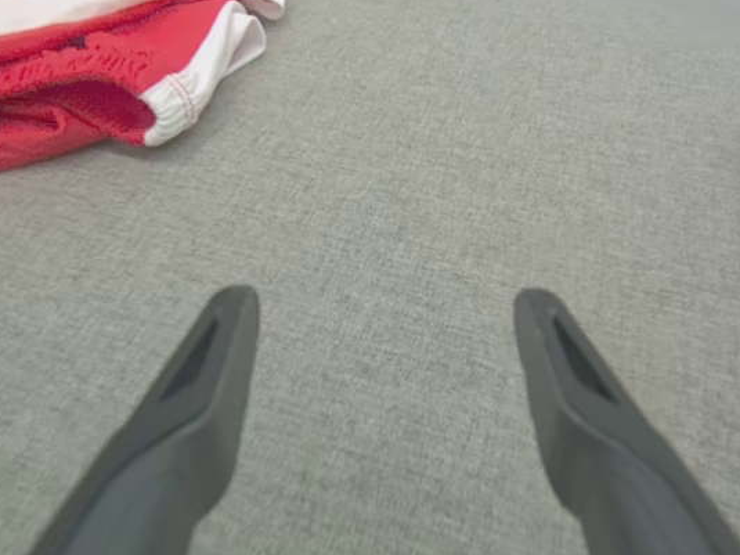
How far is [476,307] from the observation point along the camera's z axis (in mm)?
182

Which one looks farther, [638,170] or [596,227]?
[638,170]

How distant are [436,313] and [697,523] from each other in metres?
0.12

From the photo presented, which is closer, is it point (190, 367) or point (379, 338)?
point (190, 367)

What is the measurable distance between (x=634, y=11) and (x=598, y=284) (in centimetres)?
22.6

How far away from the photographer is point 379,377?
168 mm

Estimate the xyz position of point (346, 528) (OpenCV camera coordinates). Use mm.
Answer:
(-5, 53, 144)

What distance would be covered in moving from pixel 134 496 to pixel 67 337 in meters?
0.12

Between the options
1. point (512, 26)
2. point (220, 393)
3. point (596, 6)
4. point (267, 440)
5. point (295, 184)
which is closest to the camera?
point (220, 393)

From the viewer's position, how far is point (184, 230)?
20.5cm

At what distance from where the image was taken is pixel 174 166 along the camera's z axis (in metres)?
0.23

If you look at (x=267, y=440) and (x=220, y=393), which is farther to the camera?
(x=267, y=440)

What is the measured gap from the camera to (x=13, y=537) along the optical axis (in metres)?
0.14

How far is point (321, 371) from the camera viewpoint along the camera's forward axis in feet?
0.56

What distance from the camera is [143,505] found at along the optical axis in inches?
2.80

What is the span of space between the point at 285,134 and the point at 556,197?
96mm

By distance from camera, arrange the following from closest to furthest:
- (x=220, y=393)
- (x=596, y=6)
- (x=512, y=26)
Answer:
(x=220, y=393) < (x=512, y=26) < (x=596, y=6)

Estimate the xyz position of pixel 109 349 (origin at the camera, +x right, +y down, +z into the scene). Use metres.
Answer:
(-0.065, 0.018, 0.175)

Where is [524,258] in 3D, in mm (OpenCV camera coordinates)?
(45, -6, 195)

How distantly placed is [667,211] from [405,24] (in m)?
0.16

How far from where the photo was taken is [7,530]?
146mm

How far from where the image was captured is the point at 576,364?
3.51 inches

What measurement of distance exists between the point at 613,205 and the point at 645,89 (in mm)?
87
